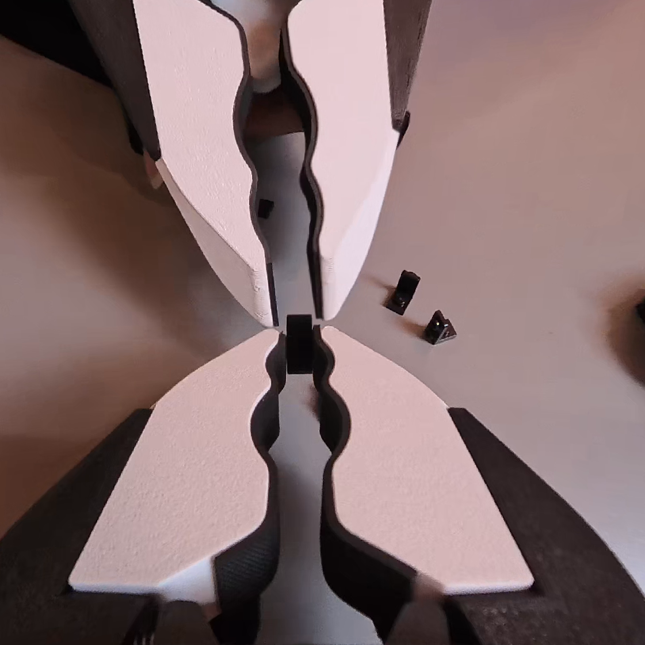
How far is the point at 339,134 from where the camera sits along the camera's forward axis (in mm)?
132

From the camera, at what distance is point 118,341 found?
0.19 meters

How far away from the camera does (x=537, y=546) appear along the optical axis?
0.07 meters

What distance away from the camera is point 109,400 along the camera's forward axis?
0.17 meters

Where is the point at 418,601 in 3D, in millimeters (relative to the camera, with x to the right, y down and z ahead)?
(13, 39, 61)

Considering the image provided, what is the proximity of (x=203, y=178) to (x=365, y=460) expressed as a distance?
8.9 centimetres

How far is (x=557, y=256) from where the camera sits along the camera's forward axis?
0.702 ft

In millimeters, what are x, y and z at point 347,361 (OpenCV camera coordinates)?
(6, 10, 111)

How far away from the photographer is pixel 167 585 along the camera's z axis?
0.06 metres

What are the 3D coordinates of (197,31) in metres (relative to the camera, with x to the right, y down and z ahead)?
(-0.033, -0.075, 0.128)

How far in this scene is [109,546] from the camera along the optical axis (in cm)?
6.4

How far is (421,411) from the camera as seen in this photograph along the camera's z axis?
0.10 metres

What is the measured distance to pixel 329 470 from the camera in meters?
0.08
